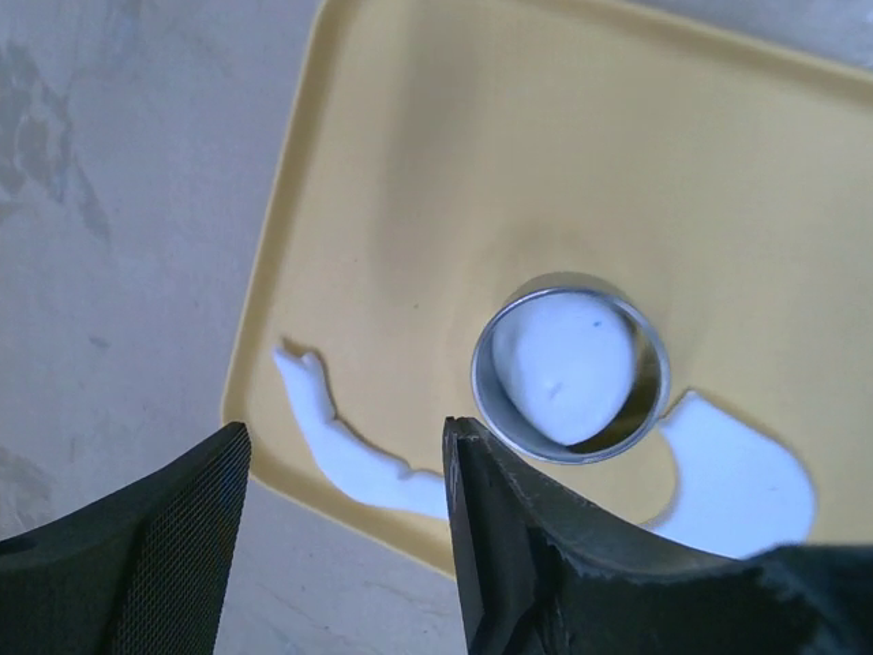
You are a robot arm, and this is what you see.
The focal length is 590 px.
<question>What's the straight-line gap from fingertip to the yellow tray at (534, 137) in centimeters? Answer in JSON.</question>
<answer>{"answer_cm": 12}</answer>
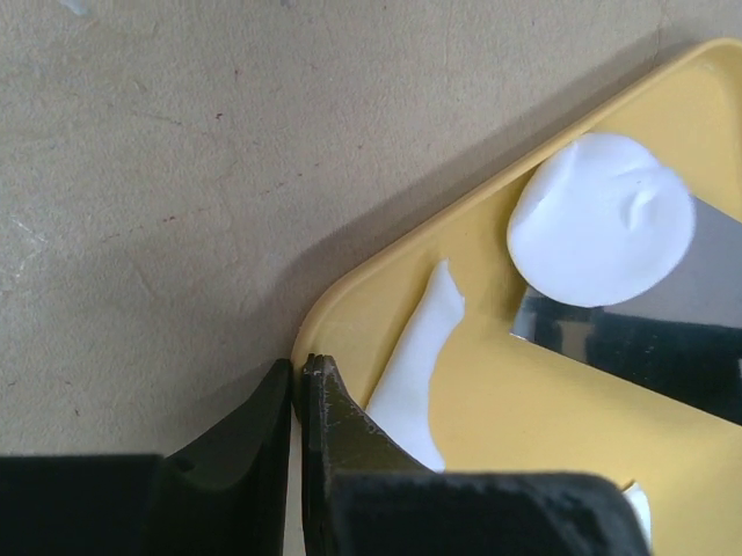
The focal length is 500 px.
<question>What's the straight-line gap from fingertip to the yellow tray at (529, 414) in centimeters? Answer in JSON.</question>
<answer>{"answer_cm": 10}</answer>
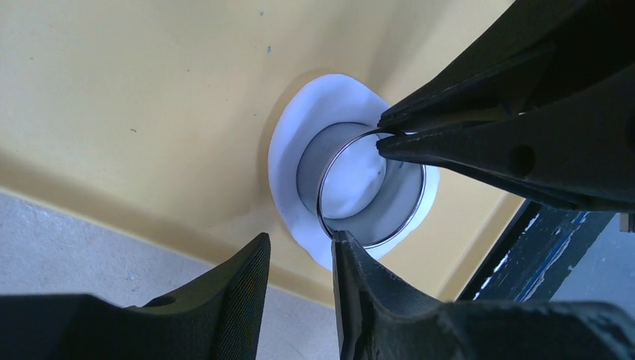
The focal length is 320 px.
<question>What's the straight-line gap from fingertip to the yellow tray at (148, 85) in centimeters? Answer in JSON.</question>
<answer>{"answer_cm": 9}</answer>
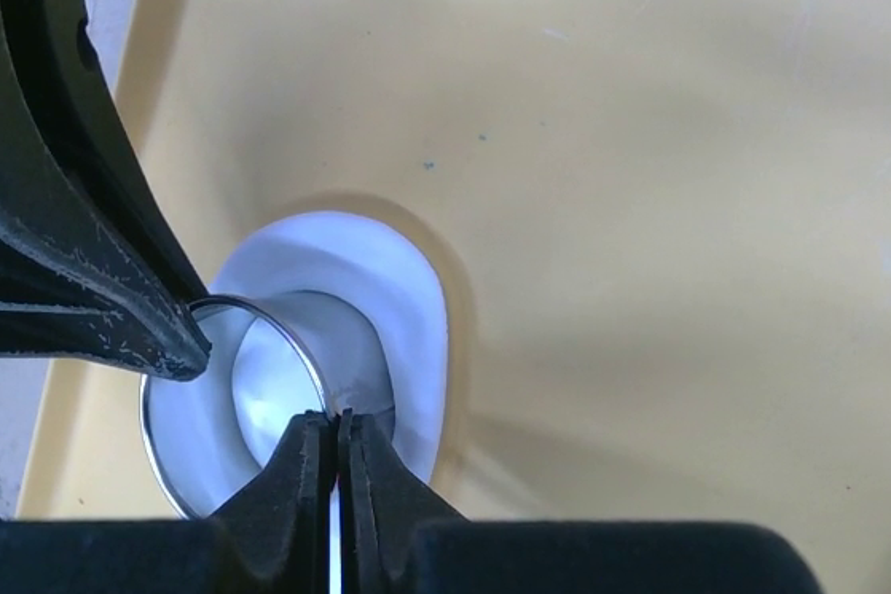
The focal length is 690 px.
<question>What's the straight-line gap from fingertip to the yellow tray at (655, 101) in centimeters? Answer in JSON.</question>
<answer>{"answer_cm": 9}</answer>
